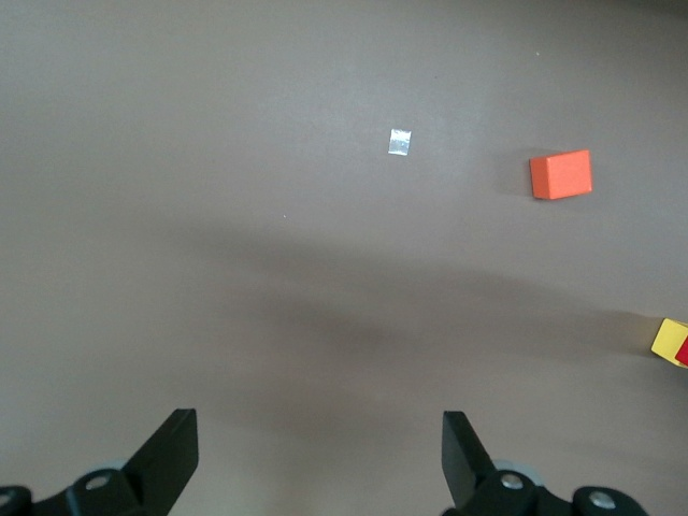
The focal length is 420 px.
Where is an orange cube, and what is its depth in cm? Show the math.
Pixel: (562, 174)
Endpoints: (558, 153), (565, 196)
Span in the image = √((565 − 558)² + (196 − 153)²) = 44 px
Real span ≈ 5.0 cm
Depth = focal length × real span ÷ span in the image = 420 × 5.0 ÷ 44 = 47.7 cm
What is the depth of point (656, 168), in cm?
52.1
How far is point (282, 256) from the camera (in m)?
0.55
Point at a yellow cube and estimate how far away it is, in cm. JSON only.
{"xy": [672, 335], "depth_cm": 54.5}
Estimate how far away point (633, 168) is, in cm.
52.2
